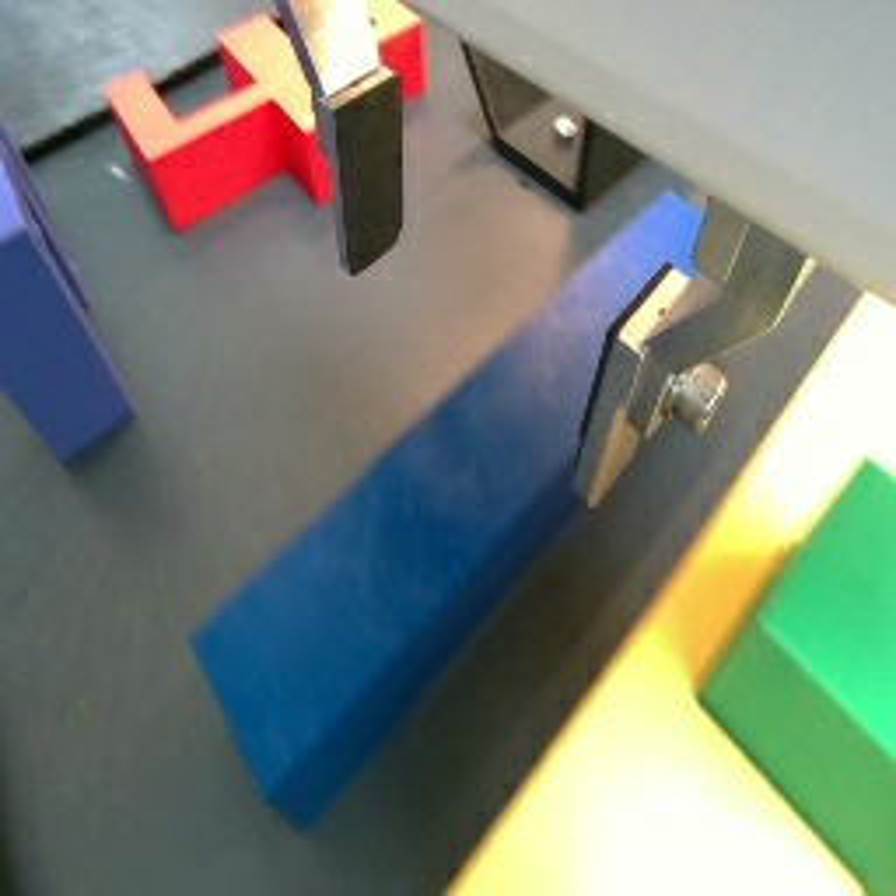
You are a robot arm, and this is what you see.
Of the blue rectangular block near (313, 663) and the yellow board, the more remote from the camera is the blue rectangular block.
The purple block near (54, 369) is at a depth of 18.9 centimeters.
